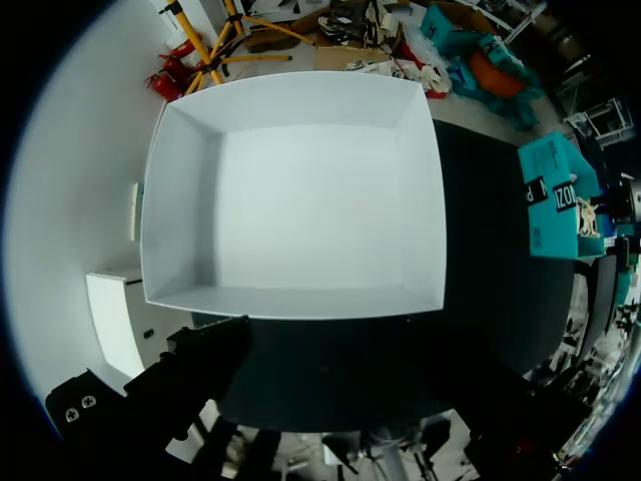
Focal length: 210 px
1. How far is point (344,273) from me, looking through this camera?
Point (344,273) sits about 343 millimetres away.
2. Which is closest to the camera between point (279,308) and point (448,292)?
Point (279,308) sits closer.
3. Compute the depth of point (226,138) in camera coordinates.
The depth is 337 millimetres.
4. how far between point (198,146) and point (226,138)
Just about 57 millimetres.
